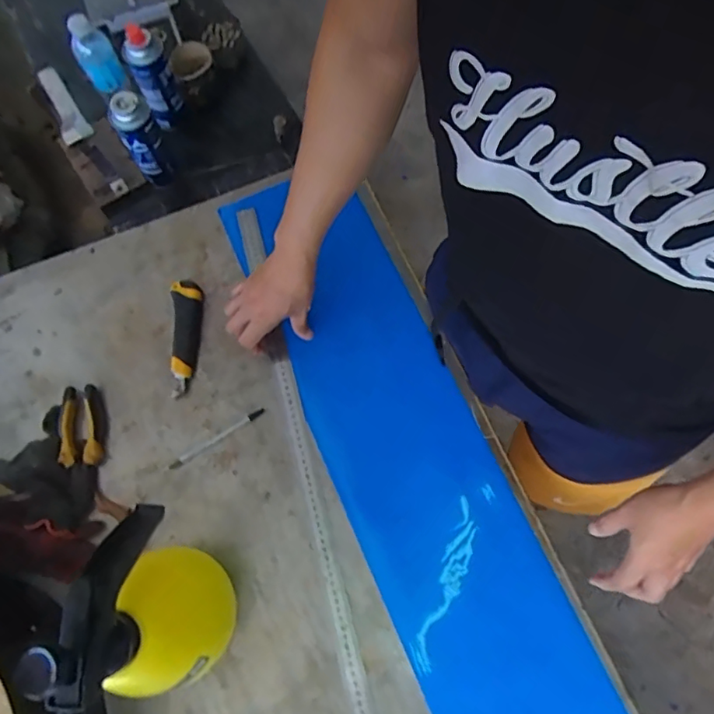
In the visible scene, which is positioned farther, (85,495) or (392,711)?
(85,495)

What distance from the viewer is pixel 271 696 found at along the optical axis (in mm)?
618

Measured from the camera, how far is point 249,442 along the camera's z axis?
705 mm

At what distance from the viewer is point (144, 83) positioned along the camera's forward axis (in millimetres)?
977

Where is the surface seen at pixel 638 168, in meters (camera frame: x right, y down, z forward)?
(0.139, -0.093, 0.271)

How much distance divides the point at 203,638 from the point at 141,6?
3.560ft

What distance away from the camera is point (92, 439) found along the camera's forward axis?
2.247ft

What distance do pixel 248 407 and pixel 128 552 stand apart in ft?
0.918

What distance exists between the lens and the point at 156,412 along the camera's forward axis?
2.352 feet

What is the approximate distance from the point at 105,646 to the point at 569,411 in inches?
18.63

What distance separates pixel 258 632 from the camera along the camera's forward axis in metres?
0.639

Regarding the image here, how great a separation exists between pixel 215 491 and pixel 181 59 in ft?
2.733

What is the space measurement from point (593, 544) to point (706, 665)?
35.2 cm

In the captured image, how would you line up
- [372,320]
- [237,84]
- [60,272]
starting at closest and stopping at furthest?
1. [60,272]
2. [372,320]
3. [237,84]

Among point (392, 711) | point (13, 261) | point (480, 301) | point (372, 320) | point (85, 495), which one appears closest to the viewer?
point (480, 301)

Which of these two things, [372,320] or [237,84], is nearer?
[372,320]

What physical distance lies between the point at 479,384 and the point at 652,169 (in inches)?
16.23

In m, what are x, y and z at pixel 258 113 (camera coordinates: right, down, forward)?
(-0.195, -0.482, 1.087)

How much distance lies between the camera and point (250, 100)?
1.081m

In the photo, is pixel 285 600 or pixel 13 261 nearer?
pixel 285 600

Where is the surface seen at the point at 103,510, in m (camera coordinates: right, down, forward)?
(-0.311, 0.188, 0.673)

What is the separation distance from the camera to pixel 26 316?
0.755 metres

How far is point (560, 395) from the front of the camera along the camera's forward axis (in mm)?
558
